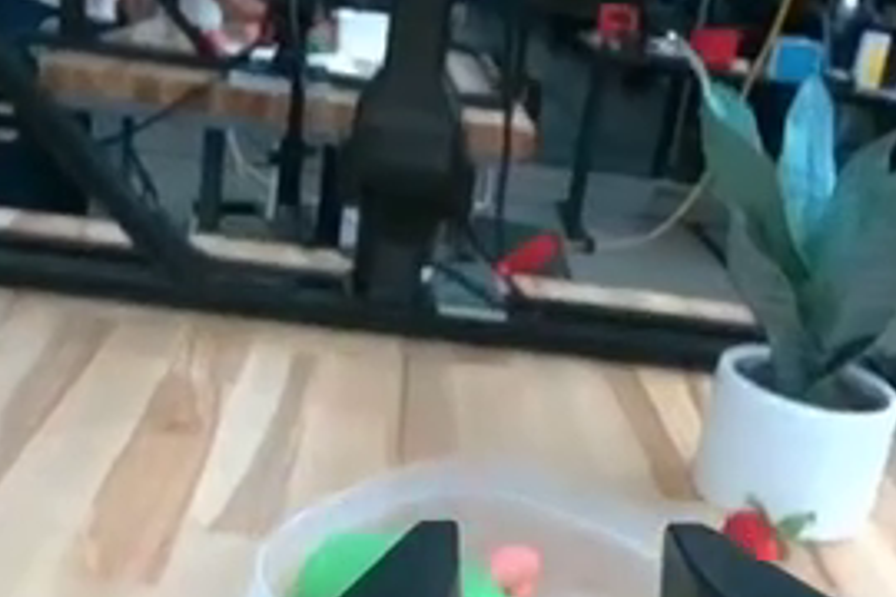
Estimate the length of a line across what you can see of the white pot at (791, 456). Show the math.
Actual size ~ 9.3 cm
Edge pixels: (706, 424), (884, 465)
Size in the image = sqrt((884 - 706)**2 + (465 - 424)**2) = 183 px
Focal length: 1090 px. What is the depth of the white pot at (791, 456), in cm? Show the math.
Depth = focal length * actual size / size in the image = 1090 * 9.3 / 183 = 55.4 cm
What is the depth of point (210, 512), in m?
0.501
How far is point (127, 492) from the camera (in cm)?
50.6
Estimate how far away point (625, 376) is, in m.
0.740
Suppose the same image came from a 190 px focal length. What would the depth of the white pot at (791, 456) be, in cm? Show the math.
Depth = focal length * actual size / size in the image = 190 * 9.3 / 183 = 9.7 cm
